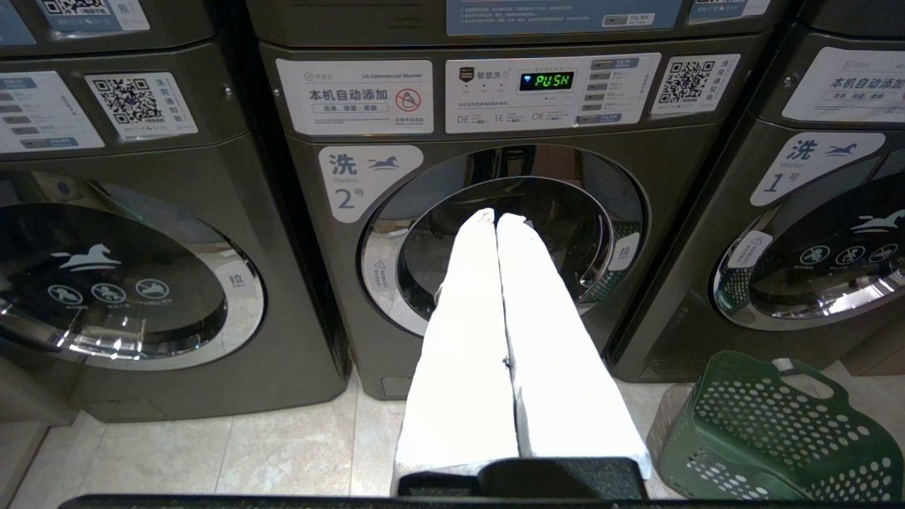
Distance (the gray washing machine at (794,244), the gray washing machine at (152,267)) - 1202 millimeters.
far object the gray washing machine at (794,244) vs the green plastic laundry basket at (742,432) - The green plastic laundry basket.
